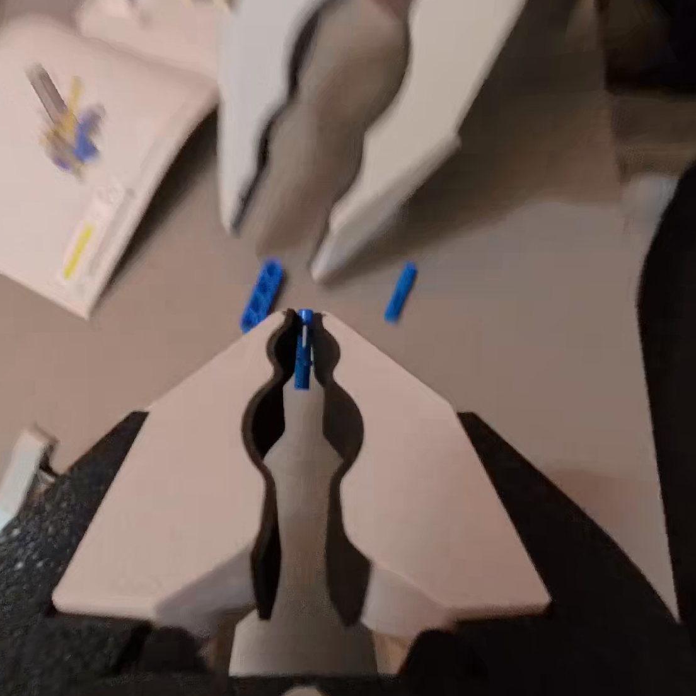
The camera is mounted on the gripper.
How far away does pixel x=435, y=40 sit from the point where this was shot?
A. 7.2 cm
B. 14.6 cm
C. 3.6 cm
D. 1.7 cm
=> B
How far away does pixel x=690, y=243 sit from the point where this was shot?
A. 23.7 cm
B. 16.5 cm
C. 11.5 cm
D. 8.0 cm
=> A
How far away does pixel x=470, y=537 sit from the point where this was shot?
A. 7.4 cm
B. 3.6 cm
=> A
